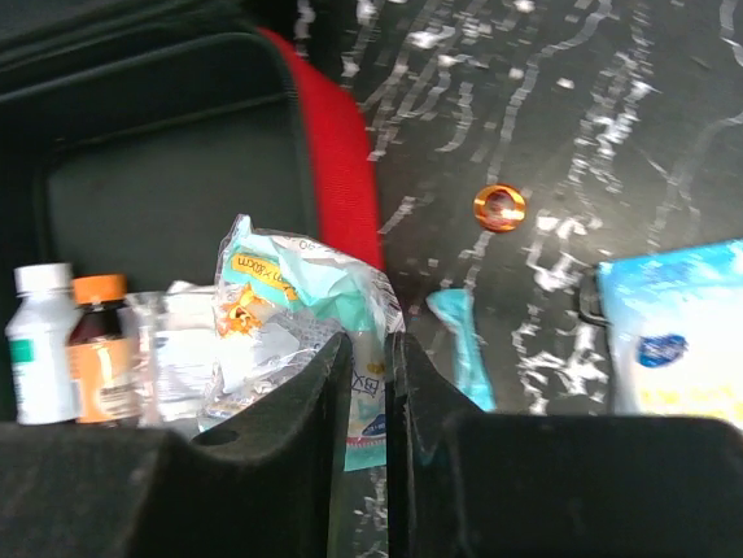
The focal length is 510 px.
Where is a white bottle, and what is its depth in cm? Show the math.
Pixel: (38, 331)
Endpoints: (9, 344), (65, 343)
Size in the image = √((65 − 9)² + (344 − 343)²) = 56 px
True size ≈ 3.4 cm
Depth = focal length × true size ÷ size in the image = 510 × 3.4 ÷ 56 = 31.0 cm
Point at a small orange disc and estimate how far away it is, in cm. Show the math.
Pixel: (498, 204)
Endpoints: (473, 208), (525, 208)
Size in the image = 525 − 473 = 52 px
True size ≈ 2.8 cm
Depth = focal length × true size ÷ size in the image = 510 × 2.8 ÷ 52 = 27.5 cm
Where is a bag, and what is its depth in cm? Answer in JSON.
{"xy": [147, 117], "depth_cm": 31.6}
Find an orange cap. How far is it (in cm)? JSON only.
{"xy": [99, 288], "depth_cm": 30.8}
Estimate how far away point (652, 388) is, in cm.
25.0
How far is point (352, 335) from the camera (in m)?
0.139
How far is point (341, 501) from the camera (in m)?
0.314
